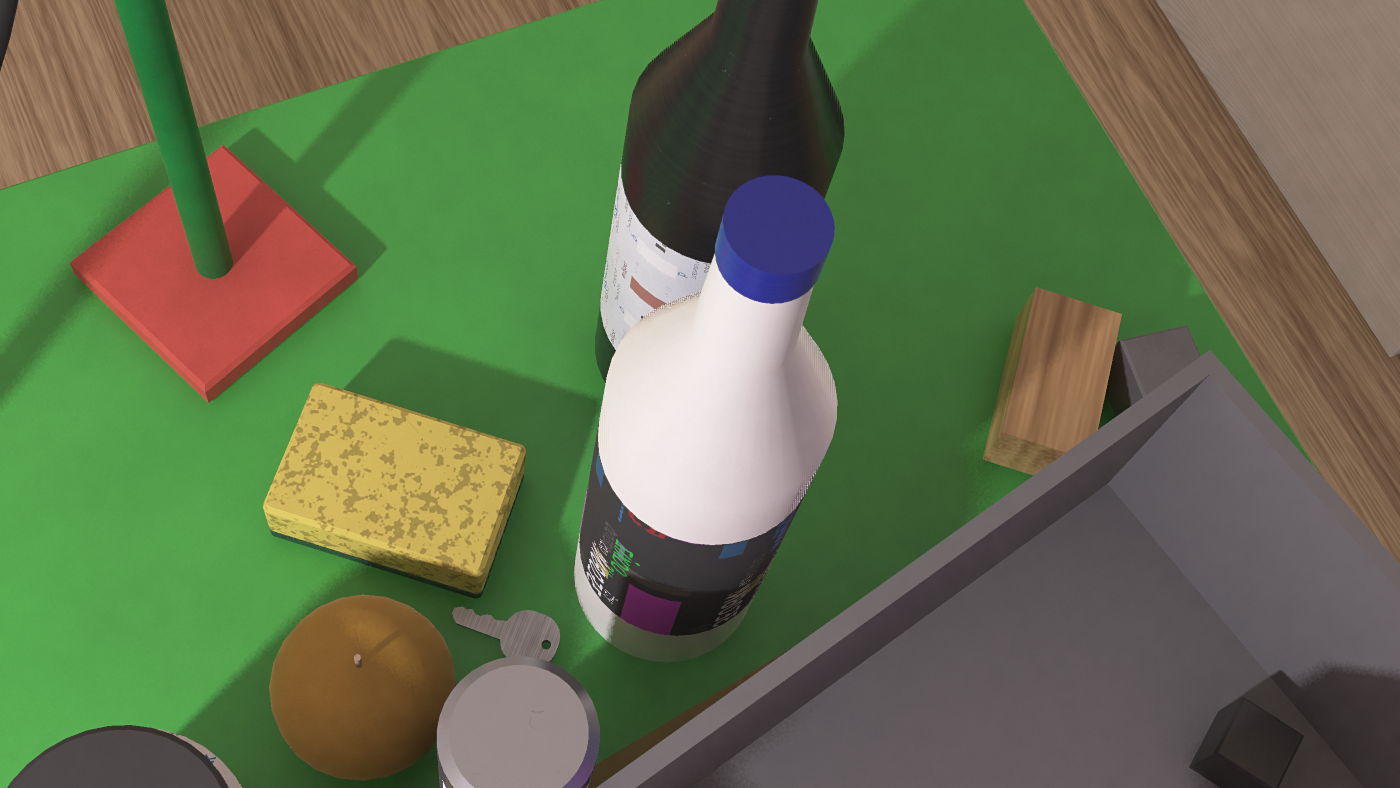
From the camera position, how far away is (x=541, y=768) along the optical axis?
56.2cm

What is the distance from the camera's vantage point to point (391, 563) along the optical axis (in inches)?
27.95

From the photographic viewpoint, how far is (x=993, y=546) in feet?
2.22

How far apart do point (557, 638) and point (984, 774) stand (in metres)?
0.18

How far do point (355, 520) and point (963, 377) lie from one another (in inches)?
10.99

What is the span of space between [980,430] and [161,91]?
0.38 m

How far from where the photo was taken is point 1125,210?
0.84 m

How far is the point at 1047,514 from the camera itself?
0.71 metres

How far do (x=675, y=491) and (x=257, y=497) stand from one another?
251mm

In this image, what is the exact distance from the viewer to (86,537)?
0.71 meters

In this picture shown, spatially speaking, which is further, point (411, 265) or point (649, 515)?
point (411, 265)

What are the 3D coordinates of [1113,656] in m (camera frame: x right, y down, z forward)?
(0.175, 0.111, 0.740)

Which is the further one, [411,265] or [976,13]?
[976,13]

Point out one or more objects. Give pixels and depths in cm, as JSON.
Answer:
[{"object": "sponge", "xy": [395, 490], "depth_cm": 70.3}, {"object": "bottle", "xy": [710, 435], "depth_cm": 53.1}]

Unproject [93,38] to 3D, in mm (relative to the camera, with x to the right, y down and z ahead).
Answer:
(-589, -345, 1698)

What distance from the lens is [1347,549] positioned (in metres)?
0.65

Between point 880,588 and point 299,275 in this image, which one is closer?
point 880,588

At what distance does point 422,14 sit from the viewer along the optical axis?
5.756 ft
